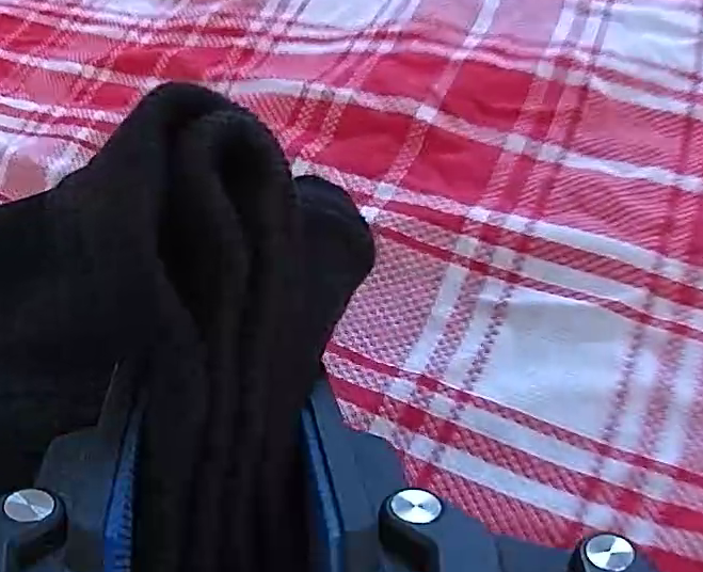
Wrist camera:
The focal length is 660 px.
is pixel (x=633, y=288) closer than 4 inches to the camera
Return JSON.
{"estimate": false}
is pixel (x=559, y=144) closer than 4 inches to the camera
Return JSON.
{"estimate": false}
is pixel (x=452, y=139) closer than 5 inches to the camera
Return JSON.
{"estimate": false}
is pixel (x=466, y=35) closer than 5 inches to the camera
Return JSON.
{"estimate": false}
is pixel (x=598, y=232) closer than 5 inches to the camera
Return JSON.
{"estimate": false}
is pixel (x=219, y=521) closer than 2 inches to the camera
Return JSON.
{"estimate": false}
